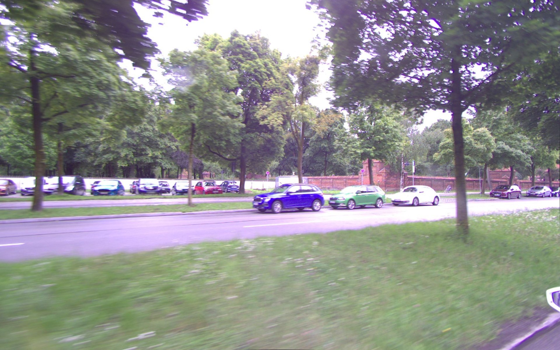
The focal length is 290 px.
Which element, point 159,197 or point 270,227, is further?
point 159,197

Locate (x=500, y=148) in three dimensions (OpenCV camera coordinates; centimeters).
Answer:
(2437, -301, 3199)

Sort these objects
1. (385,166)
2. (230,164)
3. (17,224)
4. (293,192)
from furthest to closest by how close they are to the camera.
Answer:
(385,166), (230,164), (293,192), (17,224)

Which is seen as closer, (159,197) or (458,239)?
(458,239)

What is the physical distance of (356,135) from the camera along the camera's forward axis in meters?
25.9

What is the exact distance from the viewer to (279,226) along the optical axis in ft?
30.1

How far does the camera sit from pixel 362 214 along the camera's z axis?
1277 cm

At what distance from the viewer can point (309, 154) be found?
207 ft

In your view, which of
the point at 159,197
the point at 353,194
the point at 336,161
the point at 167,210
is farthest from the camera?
the point at 336,161

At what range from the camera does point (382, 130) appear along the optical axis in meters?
20.8

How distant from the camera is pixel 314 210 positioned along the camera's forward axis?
48.6 feet

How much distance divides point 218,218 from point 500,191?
34.5m

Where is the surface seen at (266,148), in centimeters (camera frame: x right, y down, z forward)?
(-140, -246, 2568)

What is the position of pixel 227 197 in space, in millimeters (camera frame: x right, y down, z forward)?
(-3925, 1414, 20496)

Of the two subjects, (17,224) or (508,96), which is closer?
(508,96)

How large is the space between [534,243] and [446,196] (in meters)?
26.5

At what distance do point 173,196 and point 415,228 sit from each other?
17498 millimetres

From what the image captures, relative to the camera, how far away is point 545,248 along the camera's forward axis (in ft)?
17.5

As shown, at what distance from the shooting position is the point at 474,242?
571cm

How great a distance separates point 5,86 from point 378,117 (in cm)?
2100

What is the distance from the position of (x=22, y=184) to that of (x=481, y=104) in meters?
37.3

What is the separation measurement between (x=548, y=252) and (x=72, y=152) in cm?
5644

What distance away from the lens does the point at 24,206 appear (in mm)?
13246
